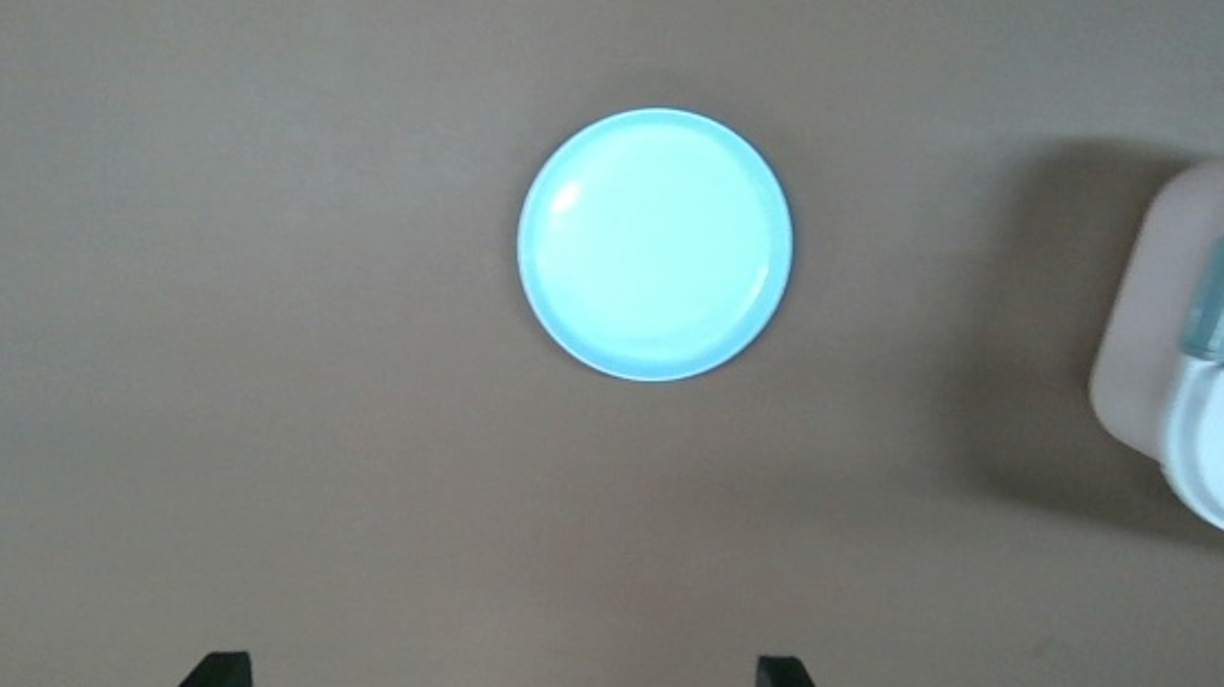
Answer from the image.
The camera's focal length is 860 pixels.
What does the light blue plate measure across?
0.187 m
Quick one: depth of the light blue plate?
0.597 m
